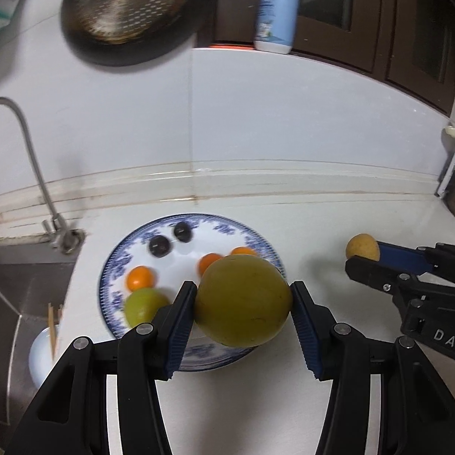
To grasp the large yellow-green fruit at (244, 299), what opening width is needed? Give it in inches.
I'd estimate 1.7 inches.
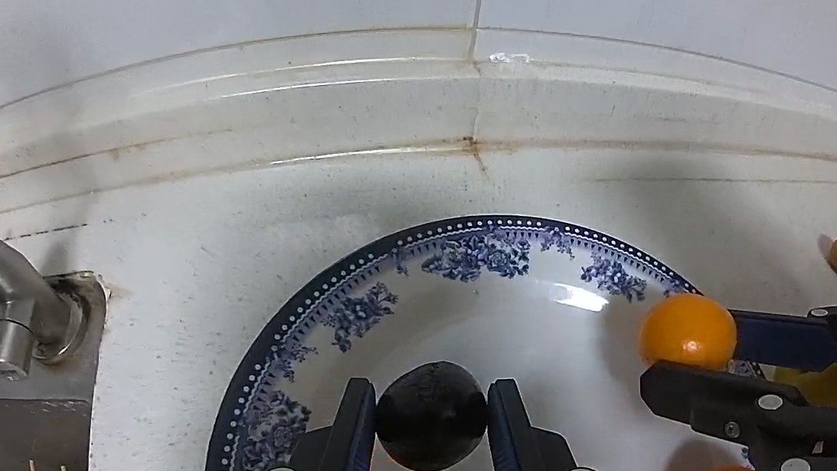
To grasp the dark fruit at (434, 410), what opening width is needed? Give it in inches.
I'd estimate 1.1 inches.
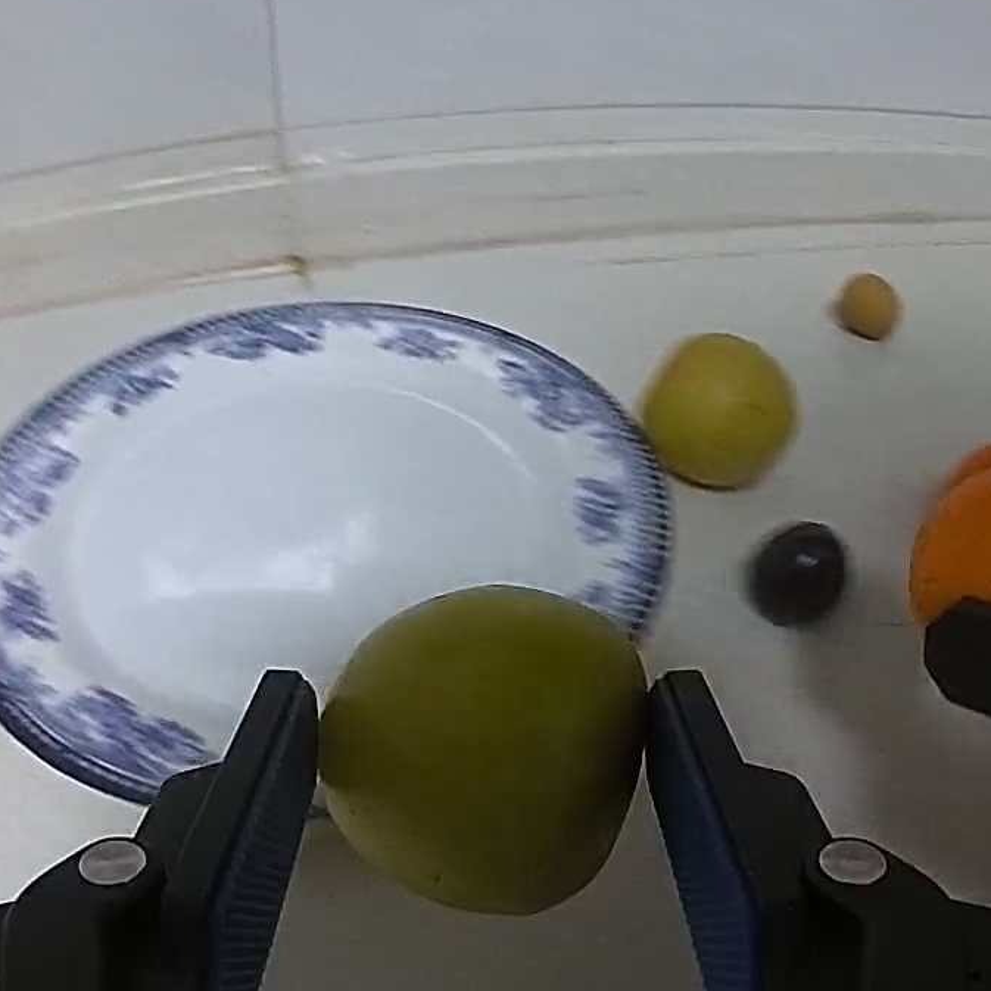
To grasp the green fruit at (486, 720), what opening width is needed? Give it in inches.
I'd estimate 1.6 inches.
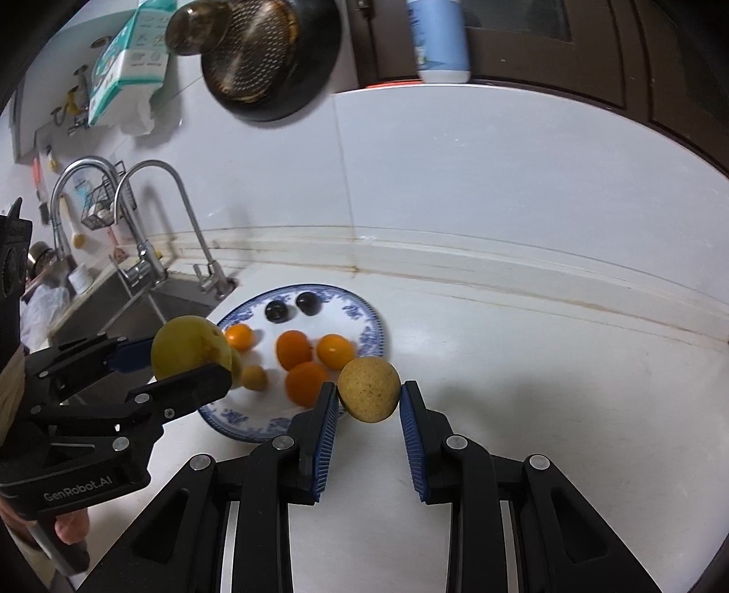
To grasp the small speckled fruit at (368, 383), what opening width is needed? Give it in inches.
I'd estimate 1.0 inches.
